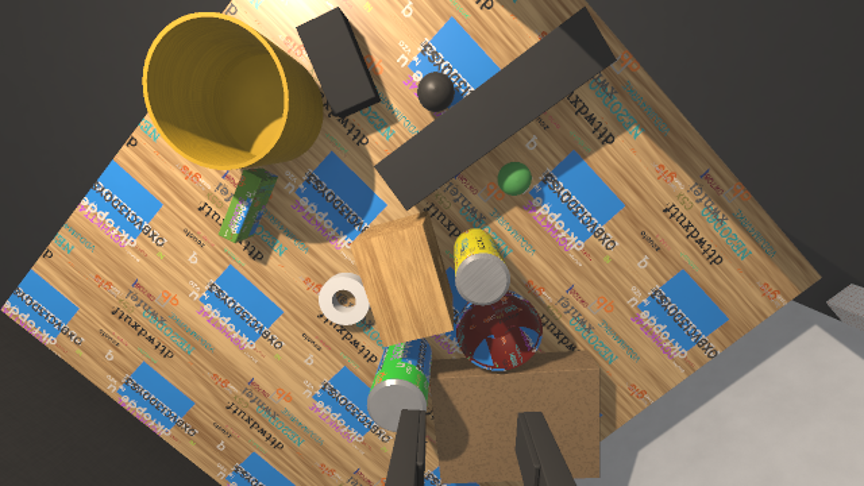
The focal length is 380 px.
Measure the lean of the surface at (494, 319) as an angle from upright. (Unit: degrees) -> 90
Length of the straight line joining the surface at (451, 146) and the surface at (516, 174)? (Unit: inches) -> 3
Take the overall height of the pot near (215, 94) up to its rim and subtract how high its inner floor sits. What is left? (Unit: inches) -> 4
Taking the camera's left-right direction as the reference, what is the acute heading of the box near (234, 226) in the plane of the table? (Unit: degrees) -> 62
